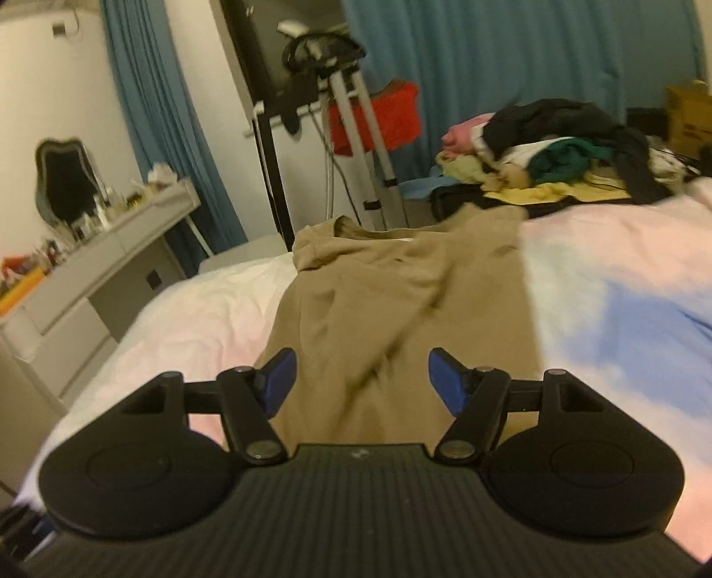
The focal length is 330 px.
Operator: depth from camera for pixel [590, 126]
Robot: Pixel [590, 126] sits about 29.1 inches away.
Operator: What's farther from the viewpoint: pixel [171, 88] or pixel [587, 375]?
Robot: The more distant is pixel [171, 88].
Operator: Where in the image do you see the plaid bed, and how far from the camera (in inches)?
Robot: I don't see any plaid bed in this image.
